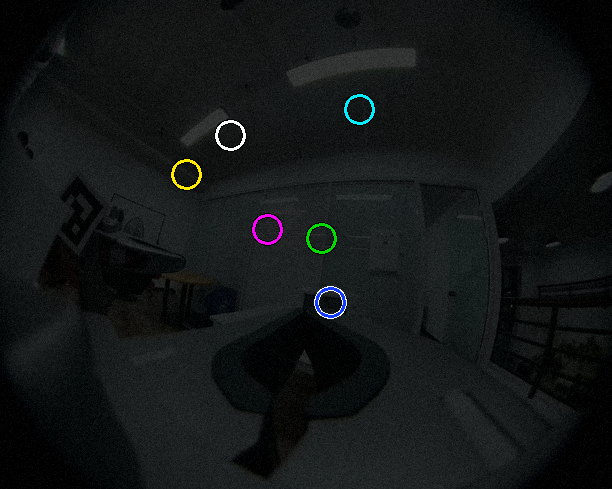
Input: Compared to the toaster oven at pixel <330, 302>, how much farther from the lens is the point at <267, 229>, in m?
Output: ~1.0 meters
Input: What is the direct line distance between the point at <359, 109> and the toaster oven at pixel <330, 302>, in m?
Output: ~2.7 meters
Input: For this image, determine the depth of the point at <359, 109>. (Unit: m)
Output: ~1.7 meters
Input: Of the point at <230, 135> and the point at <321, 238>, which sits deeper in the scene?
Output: The point at <230, 135>
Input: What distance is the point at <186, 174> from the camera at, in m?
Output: ~2.4 meters
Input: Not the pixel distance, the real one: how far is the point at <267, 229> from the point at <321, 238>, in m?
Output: ~0.8 meters
